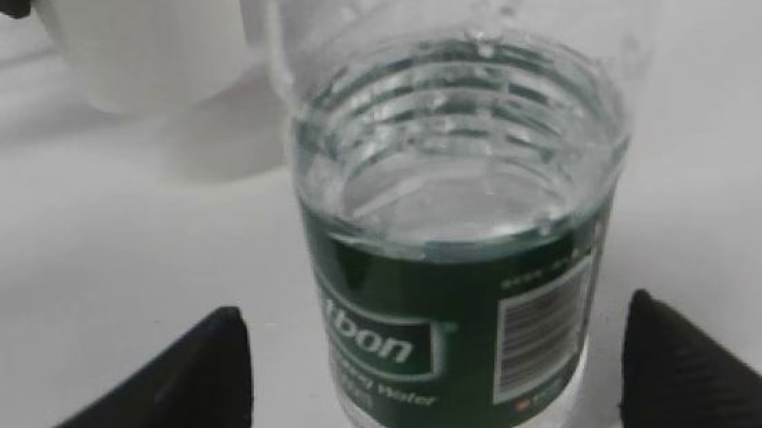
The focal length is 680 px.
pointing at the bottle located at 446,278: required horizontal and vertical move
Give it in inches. 0.1 right, 0.7 up
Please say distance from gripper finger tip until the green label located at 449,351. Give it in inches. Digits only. 0.1
